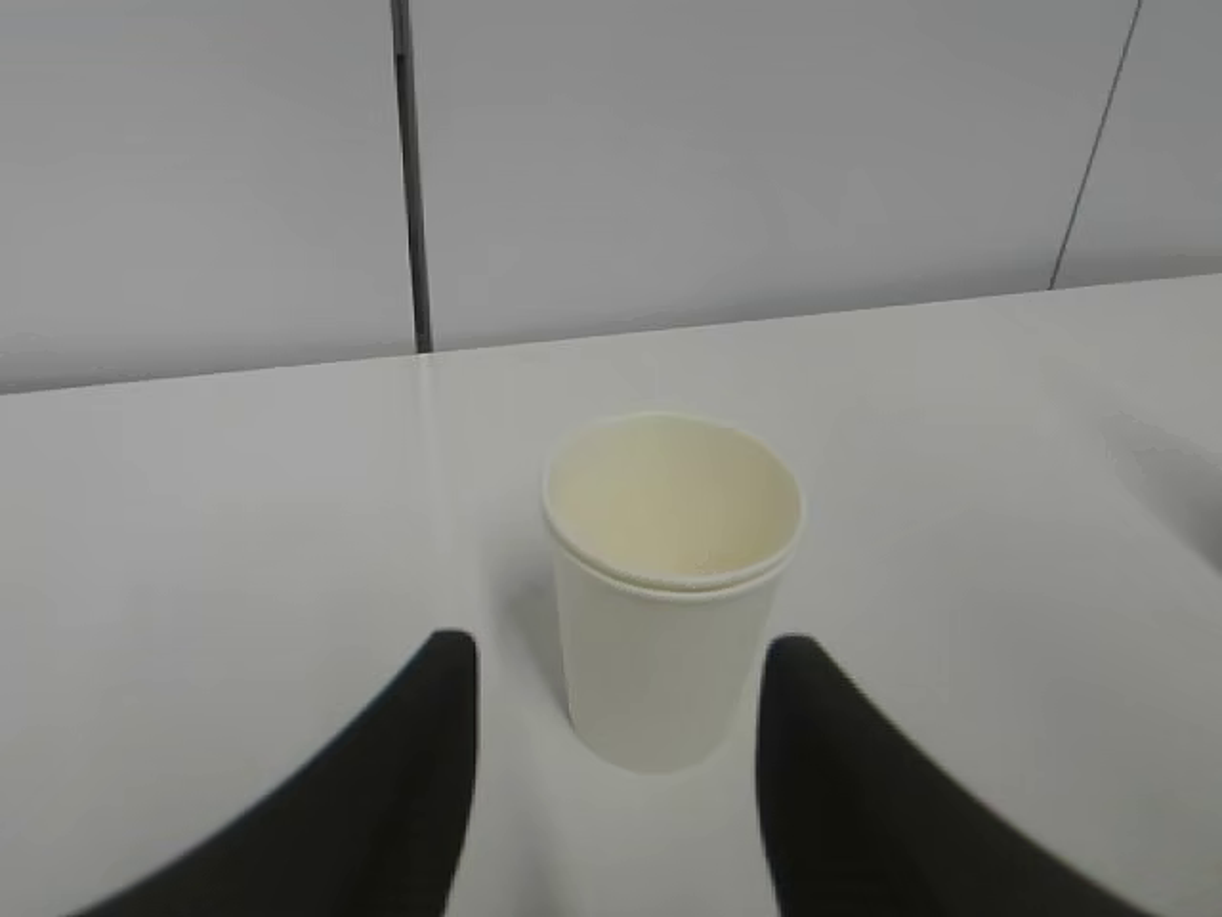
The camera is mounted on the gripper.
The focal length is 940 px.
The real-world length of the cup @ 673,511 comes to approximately 10.0 centimeters.
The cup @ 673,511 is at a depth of 29.2 centimeters.
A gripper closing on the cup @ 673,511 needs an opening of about 6.0 centimeters.
